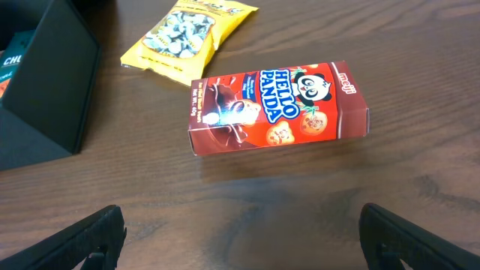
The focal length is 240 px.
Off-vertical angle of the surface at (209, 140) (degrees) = 23
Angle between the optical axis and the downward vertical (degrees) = 33
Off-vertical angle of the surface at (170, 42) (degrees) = 83
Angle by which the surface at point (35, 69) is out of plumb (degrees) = 1
